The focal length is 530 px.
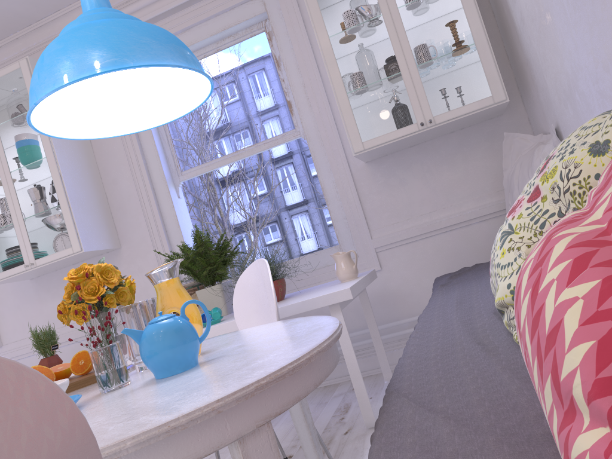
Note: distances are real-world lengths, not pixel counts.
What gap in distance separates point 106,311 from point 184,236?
214 cm

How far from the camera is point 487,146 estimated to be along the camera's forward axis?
3.02 m

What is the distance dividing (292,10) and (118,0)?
1.26 meters

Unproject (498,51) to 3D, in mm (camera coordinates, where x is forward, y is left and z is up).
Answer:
(2991, -1088, 1007)

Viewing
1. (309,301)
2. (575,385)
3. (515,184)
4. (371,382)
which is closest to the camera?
(575,385)

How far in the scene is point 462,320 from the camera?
1548mm

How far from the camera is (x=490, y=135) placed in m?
3.02

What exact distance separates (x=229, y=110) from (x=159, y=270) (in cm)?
238

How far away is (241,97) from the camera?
3.58 meters

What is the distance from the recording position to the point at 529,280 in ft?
2.11

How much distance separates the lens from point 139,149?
11.9 ft

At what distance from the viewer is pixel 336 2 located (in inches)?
111

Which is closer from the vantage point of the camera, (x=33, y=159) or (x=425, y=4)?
(x=425, y=4)

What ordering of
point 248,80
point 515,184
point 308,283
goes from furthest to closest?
point 248,80 > point 308,283 > point 515,184

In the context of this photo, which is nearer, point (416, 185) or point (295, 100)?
point (416, 185)

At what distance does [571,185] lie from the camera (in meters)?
1.07

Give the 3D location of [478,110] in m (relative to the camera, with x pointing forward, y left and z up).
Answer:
(2.67, -0.87, 0.60)

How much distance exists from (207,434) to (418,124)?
223cm

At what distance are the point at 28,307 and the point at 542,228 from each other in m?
3.84

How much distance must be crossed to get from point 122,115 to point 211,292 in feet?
4.05

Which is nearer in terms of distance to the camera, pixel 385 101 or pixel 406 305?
pixel 385 101

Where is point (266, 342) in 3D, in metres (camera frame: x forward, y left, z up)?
(1.28, 0.10, -0.27)

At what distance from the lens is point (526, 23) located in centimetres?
232
